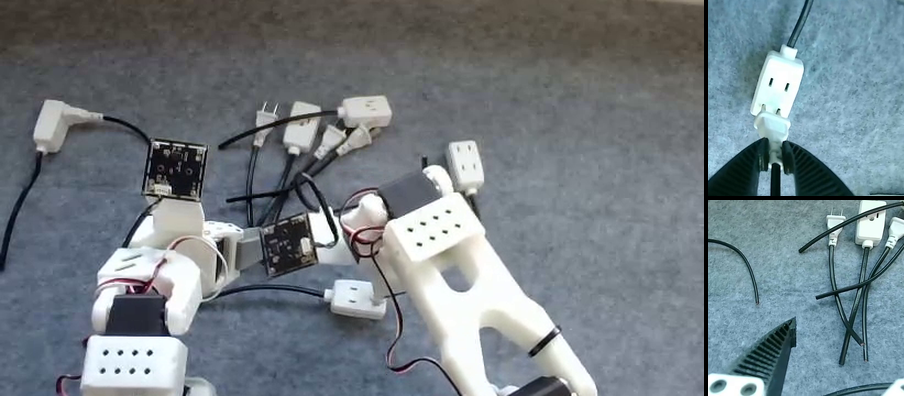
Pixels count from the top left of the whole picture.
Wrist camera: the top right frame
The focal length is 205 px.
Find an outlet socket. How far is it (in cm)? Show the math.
Position in the image: (777, 87)
Endpoints: (759, 77), (798, 89)
Apparent size = √((798 - 759)² + (89 - 77)²) = 41 px
Real size ≈ 2.9 cm
Depth = focal length · real size / apparent size = 205 · 2.9 / 41 = 14.5 cm
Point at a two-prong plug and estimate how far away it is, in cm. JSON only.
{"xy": [772, 126], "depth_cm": 13.3}
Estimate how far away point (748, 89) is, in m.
0.17
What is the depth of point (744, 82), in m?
0.16
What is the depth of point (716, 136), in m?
0.18
